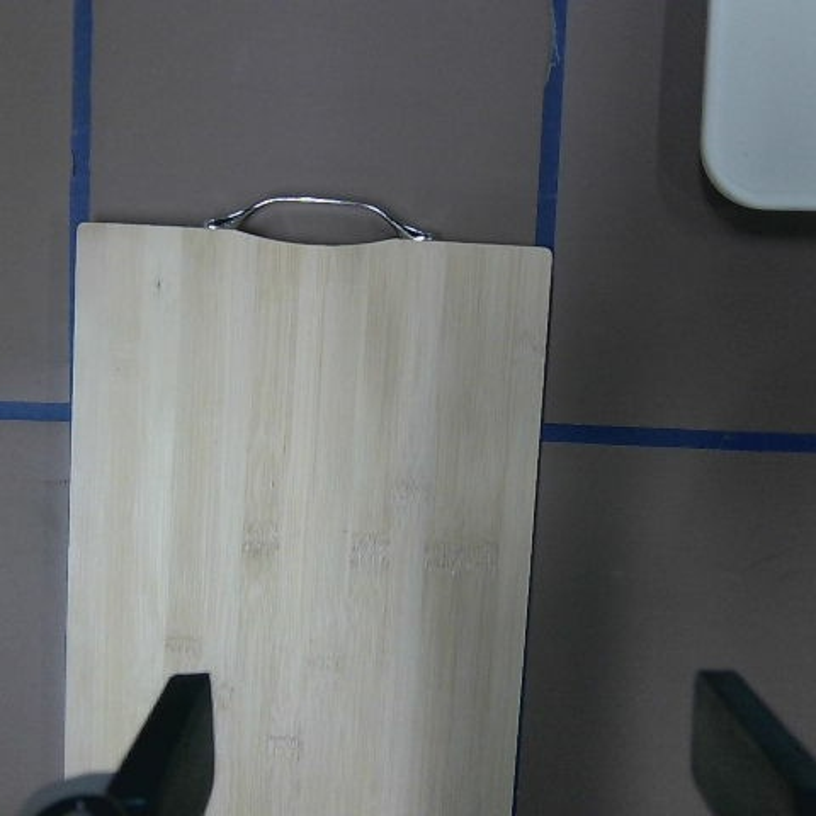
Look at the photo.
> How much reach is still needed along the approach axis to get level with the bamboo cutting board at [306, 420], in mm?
252 mm
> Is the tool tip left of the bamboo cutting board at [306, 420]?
No
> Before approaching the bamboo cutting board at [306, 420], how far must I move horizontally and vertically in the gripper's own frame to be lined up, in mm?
Left by 55 mm, up by 24 mm
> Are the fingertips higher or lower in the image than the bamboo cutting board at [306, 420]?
Lower
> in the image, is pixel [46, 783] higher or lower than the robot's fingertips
Lower
